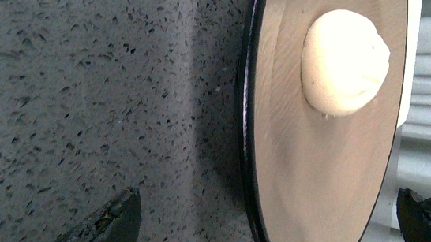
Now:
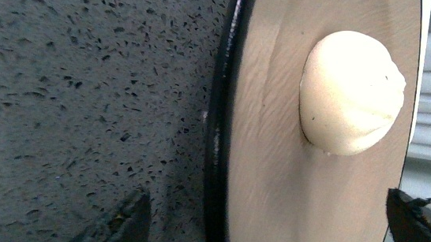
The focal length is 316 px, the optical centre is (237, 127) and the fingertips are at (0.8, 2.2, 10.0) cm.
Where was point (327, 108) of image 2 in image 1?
[324, 73]
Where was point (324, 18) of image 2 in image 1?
out of view
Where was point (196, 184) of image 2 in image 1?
[218, 139]
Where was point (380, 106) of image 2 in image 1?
[368, 71]
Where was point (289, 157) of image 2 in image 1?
[293, 117]
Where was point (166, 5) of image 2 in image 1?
out of view
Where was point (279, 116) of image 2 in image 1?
[284, 80]
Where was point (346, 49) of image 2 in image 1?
[340, 25]
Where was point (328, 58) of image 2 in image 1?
[325, 33]
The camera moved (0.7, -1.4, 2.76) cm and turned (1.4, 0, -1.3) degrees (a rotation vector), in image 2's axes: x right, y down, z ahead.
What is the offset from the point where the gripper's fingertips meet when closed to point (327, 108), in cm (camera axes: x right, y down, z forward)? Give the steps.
In image 1: (324, 73)
Lens distortion: small
With the camera's turn undone = (324, 73) rotated by (-1.4, 0, 1.3) degrees = (325, 83)
Parallax in y = 83 - 108 = -25 px
Pixels from centre = 83 - 127 = -44 px
Depth = (focal length * move down - pixels from centre * move ahead) / parallax = (316 * (-1.4) - (-44) * 2.76) / (-25) = (-442.4 - (-121.44)) / (-25) = -320.96 / (-25) = 12.8 cm
Right of the camera = (x - centre x) * depth / focal length = (327 - 237) * 12.8 / 316 = 3.6 cm
Down from the camera = (y - centre y) * depth / focal length = (108 - 127) * 12.8 / 316 = -0.8 cm
Offset = (right, down, depth) - fingertips = (3.6, -0.8, 12.8) - (0.8, 2.2, 10.0) = (2.8, -3.0, 2.8) cm
Between the fingers? no
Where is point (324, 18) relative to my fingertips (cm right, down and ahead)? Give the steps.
In image 1: out of view, so can't triangulate
Estimated depth ~ 14.8 cm
Right of the camera = (x - centre x) * depth / focal length = (324 - 237) * 14.8 / 316 = 4.1 cm
Down from the camera = (y - centre y) * depth / focal length = (18 - 127) * 14.8 / 316 = -5.1 cm
Offset = (right, down, depth) - fingertips = (4.1, -5.1, 14.8) - (0.8, 2.2, 10.0) = (3.3, -7.3, 4.8) cm
Between the fingers? no
